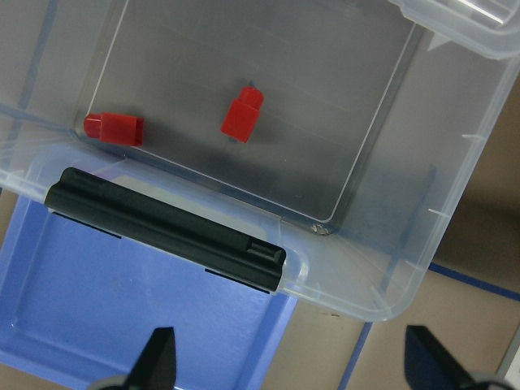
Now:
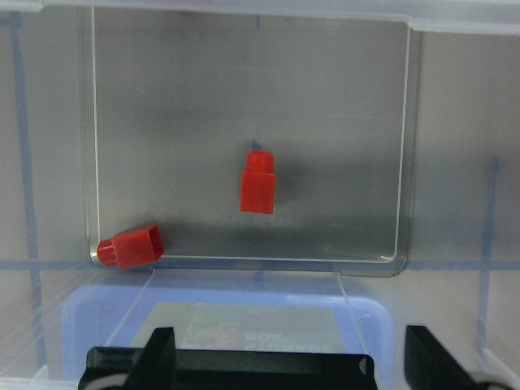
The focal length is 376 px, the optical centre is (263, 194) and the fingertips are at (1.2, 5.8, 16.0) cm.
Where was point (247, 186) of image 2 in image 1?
[234, 111]
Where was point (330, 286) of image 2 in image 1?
[270, 223]
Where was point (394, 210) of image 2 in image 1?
[342, 183]
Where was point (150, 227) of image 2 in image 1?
[138, 118]
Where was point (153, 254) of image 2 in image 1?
[134, 141]
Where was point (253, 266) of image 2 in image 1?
[212, 186]
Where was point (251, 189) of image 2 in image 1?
[236, 115]
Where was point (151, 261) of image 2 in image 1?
[129, 145]
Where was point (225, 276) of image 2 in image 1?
[186, 184]
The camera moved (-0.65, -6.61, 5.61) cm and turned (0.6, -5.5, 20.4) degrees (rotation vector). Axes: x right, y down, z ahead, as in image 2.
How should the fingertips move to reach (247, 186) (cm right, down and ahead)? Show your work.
Match in image 1: (234, 111)
Lens distortion: small
Corrected for the turn = (234, 111) rotated by (-0.6, 5.5, -20.4) degrees = (243, 124)
Parallax in y = 124 − 186 = -62 px
Pixels from centre = 124 − 194 = -70 px
Depth = (focal length × move down − pixels from centre × move ahead) ÷ parallax = (376 × (-6.61) − (-70) × 5.61) ÷ (-62) = (-2485.36 − (-392.7)) ÷ (-62) = -2092.66 ÷ (-62) = 33.8 cm
Right of the camera = (x − centre x) × depth ÷ focal length = (247 − 263) × 33.8 ÷ 376 = -1.4 cm
Down from the camera = (y − centre y) × depth ÷ focal length = (186 − 194) × 33.8 ÷ 376 = -0.7 cm
Offset = (right, down, depth) − fingertips = (-1.4, -0.7, 33.8) − (1.2, 5.8, 16.0) = (-2.6, -6.5, 17.8) cm
Is that point where the fingertips would close? no
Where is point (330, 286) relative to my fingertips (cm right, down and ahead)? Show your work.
Match in image 1: (270, 223)
Lens distortion: small
Corrected for the turn = (270, 223) rotated by (-0.6, 5.5, -20.4) degrees = (316, 216)
Parallax in y = 216 − 286 = -70 px
Pixels from centre = 216 − 194 = 22 px
Depth = (focal length × move down − pixels from centre × move ahead) ÷ parallax = (376 × (-6.61) − 22 × 5.61) ÷ (-70) = (-2485.36 − 123.42) ÷ (-70) = -2608.78 ÷ (-70) = 37.3 cm
Right of the camera = (x − centre x) × depth ÷ focal length = (330 − 263) × 37.3 ÷ 376 = 6.6 cm
Down from the camera = (y − centre y) × depth ÷ focal length = (286 − 194) × 37.3 ÷ 376 = 9.1 cm
Offset = (right, down, depth) − fingertips = (6.6, 9.1, 37.3) − (1.2, 5.8, 16.0) = (5.4, 3.3, 21.3) cm
Is that point where the fingertips would close? no
